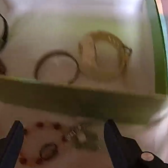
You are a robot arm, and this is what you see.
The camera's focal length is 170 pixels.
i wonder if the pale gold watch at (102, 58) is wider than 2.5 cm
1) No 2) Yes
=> 2
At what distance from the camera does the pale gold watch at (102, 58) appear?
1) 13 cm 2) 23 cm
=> 2
